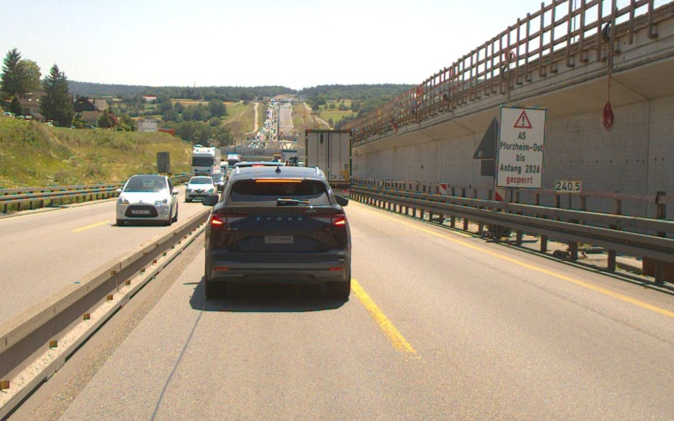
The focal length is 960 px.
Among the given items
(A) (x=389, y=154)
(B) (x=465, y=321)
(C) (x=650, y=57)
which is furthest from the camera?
(A) (x=389, y=154)

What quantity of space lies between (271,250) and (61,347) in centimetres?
376

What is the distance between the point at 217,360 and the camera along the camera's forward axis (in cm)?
791

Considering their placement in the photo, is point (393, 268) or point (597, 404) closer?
point (597, 404)

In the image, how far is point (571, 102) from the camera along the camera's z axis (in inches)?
1136

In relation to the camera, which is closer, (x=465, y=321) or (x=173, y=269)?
(x=465, y=321)

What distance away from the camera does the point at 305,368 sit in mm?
7592

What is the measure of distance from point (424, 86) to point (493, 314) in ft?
136

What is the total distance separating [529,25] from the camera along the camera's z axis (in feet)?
101

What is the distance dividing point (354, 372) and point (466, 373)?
860mm

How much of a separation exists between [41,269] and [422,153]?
44.9 metres

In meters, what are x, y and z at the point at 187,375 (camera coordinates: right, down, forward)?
(-1.16, 1.21, 7.40)

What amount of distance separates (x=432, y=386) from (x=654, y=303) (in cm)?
581

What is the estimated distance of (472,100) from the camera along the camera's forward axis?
3943 cm

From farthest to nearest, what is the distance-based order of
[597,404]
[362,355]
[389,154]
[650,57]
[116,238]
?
1. [389,154]
2. [116,238]
3. [650,57]
4. [362,355]
5. [597,404]

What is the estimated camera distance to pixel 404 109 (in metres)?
58.7

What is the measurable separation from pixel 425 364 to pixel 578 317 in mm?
3407

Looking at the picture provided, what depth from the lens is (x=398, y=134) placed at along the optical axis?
62.4 meters

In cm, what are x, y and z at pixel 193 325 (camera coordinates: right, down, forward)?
(-146, 111, 971)

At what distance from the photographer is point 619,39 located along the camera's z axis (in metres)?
23.1

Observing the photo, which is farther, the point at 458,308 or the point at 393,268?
the point at 393,268

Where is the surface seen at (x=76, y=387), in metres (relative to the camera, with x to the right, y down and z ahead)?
(-1.86, 1.21, 6.81)

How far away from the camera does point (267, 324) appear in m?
9.86
